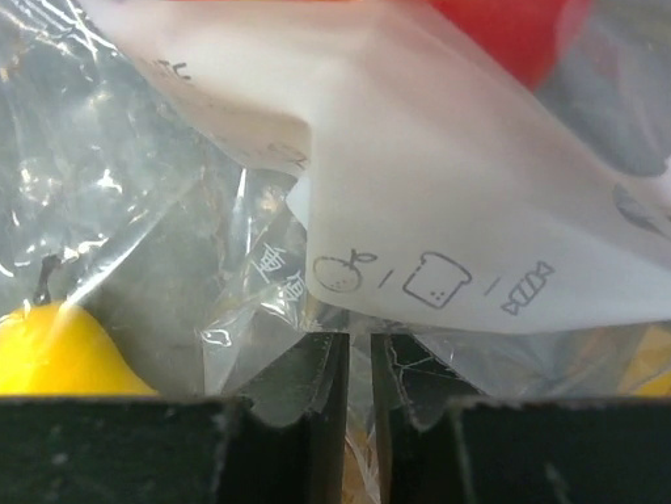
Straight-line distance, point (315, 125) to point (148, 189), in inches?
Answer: 3.9in
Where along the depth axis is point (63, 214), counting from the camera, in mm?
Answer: 180mm
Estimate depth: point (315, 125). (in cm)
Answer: 9.8cm
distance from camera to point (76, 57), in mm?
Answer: 168mm
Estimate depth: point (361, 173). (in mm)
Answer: 100mm
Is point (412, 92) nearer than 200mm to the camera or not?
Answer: yep
